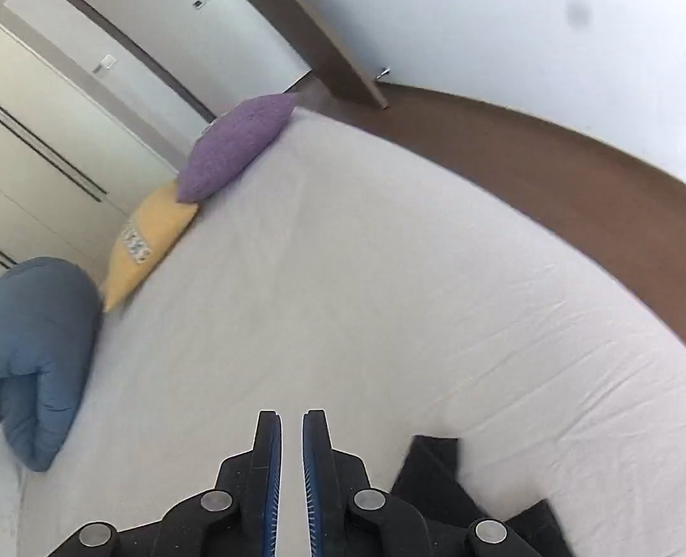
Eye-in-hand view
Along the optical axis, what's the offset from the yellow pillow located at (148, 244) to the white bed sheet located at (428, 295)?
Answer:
-608 millimeters
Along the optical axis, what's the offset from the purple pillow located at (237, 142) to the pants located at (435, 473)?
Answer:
-687 millimeters
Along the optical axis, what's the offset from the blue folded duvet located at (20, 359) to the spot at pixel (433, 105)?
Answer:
1228 millimeters
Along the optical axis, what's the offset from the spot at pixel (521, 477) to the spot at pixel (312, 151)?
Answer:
592 millimeters
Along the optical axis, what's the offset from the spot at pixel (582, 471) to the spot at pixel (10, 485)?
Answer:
667 millimeters
